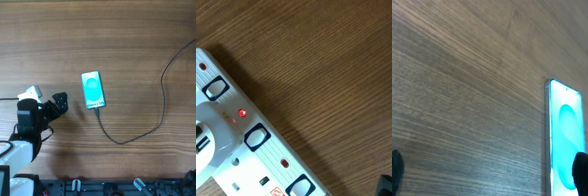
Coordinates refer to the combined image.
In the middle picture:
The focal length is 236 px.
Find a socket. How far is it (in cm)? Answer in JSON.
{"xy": [272, 165], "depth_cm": 19.0}
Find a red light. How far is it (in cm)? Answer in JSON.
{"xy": [241, 113], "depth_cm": 19.9}
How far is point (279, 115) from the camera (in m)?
0.212
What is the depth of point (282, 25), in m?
0.209
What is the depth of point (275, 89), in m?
0.212
